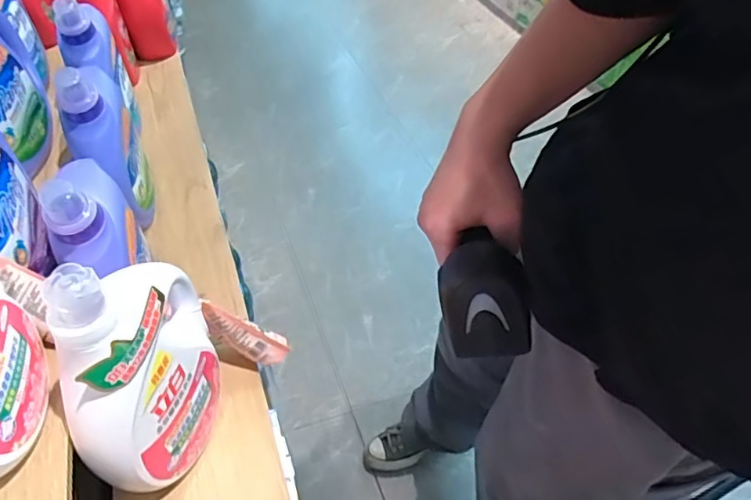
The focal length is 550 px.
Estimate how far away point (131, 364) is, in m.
0.533
